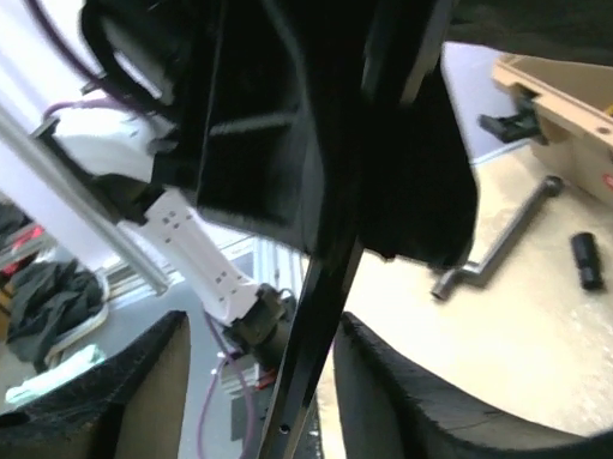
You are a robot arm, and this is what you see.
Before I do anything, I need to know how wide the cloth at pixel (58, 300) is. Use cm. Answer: 19.5 cm.
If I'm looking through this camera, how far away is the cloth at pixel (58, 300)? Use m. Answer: 1.004 m.
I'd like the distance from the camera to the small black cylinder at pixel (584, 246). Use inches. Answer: 24.1 in.
